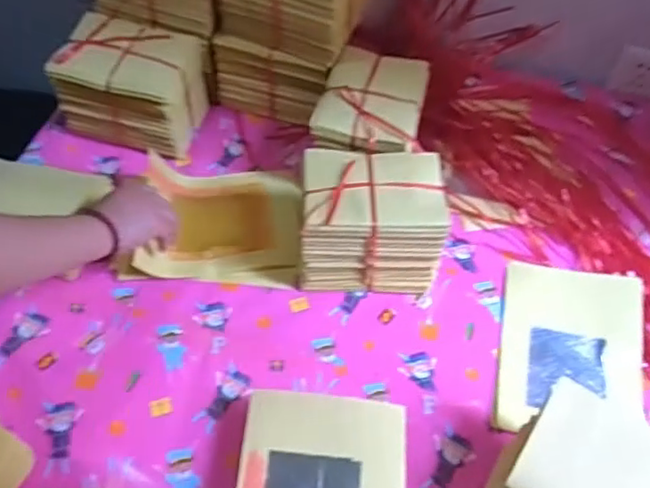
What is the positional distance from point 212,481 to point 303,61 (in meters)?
0.531

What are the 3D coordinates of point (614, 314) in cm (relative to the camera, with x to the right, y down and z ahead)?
(35.3, 8.6, 76.1)

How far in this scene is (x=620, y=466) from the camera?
541 millimetres

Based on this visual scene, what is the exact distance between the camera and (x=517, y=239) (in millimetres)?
836

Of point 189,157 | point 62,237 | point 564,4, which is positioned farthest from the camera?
point 564,4

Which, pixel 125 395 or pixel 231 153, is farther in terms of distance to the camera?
pixel 231 153

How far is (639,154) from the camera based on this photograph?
3.159 feet

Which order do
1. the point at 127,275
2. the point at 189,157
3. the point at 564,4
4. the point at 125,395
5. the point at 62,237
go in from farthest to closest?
the point at 564,4, the point at 189,157, the point at 127,275, the point at 125,395, the point at 62,237

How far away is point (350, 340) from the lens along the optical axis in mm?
738

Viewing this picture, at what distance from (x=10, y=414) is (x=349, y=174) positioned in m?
0.448

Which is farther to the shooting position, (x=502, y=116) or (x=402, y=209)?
(x=502, y=116)

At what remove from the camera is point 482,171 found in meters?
0.889

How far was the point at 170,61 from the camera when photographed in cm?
82.9

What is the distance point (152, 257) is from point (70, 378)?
16.5 cm

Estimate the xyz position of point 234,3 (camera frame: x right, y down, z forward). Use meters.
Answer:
(-0.116, -0.309, 0.800)

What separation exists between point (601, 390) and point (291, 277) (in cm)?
38.8

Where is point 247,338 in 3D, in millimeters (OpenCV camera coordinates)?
(-91, 111, 732)

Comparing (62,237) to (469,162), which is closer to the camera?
(62,237)

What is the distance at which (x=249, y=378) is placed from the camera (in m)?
0.704

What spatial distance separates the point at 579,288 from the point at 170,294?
0.506m

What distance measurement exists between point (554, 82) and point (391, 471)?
72.1 cm

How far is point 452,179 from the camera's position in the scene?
35.71 inches

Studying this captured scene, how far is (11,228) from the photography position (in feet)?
1.803
